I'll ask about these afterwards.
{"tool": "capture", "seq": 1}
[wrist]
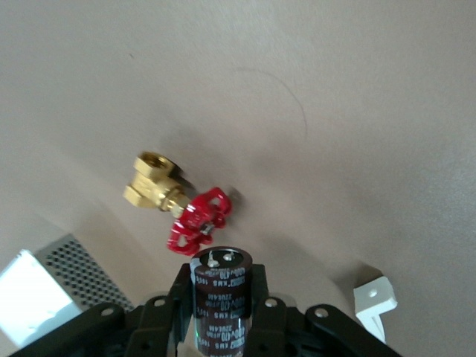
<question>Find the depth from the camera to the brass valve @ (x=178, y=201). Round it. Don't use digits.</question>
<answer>Nineteen centimetres</answer>
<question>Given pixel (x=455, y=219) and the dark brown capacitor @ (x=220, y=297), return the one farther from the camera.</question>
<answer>Pixel (x=455, y=219)</answer>
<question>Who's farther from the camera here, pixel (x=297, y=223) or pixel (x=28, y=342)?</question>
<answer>Pixel (x=28, y=342)</answer>
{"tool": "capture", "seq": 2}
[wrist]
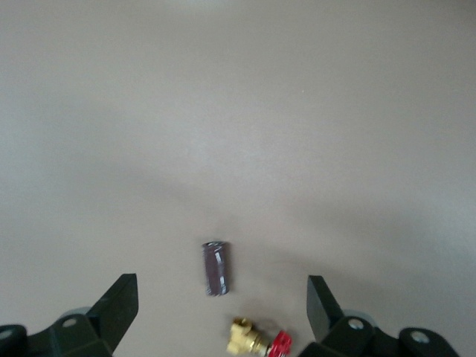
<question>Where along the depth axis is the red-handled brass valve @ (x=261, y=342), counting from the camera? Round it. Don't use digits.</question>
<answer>Thirty-four centimetres</answer>
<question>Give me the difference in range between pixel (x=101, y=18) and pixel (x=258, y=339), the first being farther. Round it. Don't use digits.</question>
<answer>Seven centimetres</answer>
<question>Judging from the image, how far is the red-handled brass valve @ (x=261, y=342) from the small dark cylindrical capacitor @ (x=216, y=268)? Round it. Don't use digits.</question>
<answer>Ten centimetres</answer>
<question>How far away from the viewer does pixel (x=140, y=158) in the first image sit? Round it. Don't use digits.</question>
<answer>Nineteen centimetres</answer>
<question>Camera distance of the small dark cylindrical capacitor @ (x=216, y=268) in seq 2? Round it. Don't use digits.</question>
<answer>Thirty-five centimetres</answer>
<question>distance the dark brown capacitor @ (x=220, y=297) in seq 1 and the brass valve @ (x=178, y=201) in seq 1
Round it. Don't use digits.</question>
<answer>Eight centimetres</answer>
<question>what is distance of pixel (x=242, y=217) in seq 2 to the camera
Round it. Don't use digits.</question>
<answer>Thirty-seven centimetres</answer>
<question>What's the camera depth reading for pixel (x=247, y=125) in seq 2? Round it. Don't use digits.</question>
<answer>Thirty-six centimetres</answer>
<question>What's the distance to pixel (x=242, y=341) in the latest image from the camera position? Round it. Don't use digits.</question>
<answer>Thirty-four centimetres</answer>
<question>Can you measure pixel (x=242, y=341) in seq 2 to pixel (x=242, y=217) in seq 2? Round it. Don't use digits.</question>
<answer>Fifteen centimetres</answer>
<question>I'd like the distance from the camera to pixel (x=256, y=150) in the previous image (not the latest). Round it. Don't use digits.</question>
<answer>Nineteen centimetres</answer>
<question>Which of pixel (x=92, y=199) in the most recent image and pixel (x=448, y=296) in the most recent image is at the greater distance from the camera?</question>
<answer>Pixel (x=92, y=199) in the most recent image</answer>
